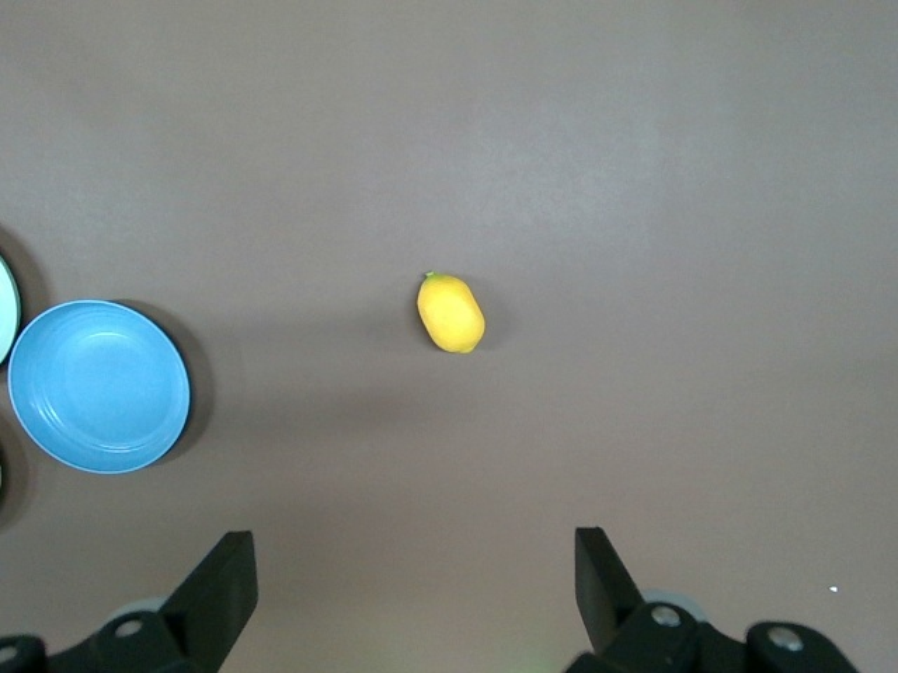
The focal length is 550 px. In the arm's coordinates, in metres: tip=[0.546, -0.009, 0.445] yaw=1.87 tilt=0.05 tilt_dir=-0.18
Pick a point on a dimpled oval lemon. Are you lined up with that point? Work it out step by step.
Dimpled oval lemon: pixel (453, 321)
Spot straight below the gripper: (447, 335)
Error right in the image ≈ 0.007 m
Error up in the image ≈ 0.015 m
Image right, in the arm's axes = (cos(yaw), sin(yaw)) = (cos(1.87), sin(1.87)) = (-0.295, 0.956)
Image up, in the arm's axes = (-sin(yaw), cos(yaw)) = (-0.956, -0.295)
Move = error right · image right + error up · image up = 0.007 · (-0.295, 0.956) + 0.015 · (-0.956, -0.295) = (-0.016, 0.002) m
Target = tip + move = (0.546, -0.009) + (-0.016, 0.002) = (0.530, -0.007) m
Length of the move = √((-0.016)² + 0.002²) = 0.016 m
Lined up (within 0.02 m)? 0.016 < 0.02, so yes
